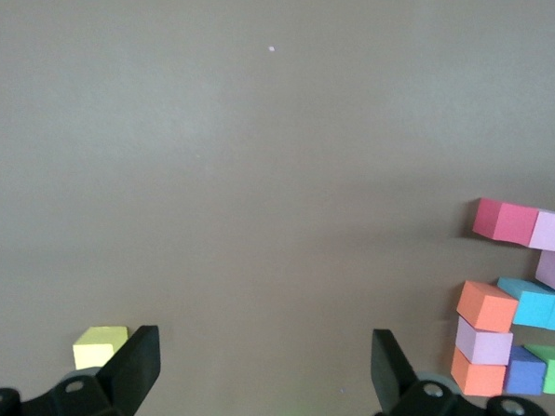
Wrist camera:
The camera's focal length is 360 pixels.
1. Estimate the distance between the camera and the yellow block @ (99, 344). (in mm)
585
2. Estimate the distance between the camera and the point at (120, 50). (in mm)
560
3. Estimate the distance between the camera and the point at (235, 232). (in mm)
610
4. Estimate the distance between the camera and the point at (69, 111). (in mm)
576
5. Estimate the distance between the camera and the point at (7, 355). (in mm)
650
